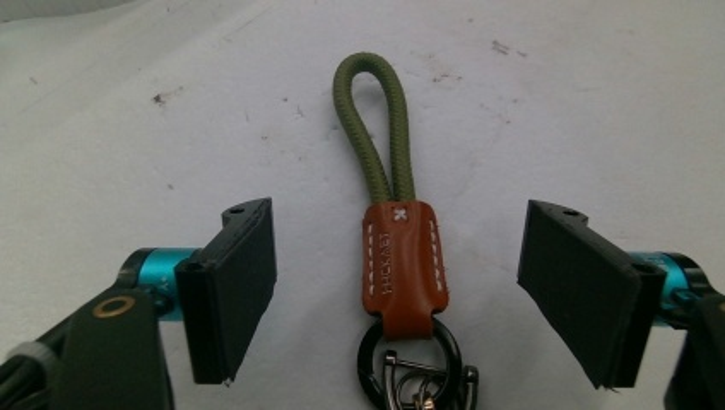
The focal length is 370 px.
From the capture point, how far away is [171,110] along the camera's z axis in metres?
0.148

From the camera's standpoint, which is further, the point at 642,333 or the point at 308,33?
the point at 308,33

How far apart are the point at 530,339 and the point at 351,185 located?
7.4 cm

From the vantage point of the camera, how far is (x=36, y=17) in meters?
0.174

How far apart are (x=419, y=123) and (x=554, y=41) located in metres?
0.078

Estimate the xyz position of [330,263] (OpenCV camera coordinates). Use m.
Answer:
(-0.010, 0.019, 0.119)

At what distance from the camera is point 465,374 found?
3.90 inches

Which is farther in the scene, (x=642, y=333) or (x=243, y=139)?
(x=243, y=139)

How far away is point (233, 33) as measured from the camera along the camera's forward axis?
0.168 m

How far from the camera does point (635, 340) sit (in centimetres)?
6.5

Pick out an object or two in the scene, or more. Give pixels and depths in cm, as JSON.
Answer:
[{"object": "green-loop keychain", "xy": [394, 248], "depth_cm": 10.7}]

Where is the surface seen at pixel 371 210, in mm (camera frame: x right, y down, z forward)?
(3, 2, 116)

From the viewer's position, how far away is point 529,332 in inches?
4.27

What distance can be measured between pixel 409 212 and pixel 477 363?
47 mm

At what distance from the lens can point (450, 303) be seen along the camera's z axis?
0.369 feet

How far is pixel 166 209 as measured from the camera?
12.8 cm

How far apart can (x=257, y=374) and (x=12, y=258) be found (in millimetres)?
92

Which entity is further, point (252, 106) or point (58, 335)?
point (252, 106)
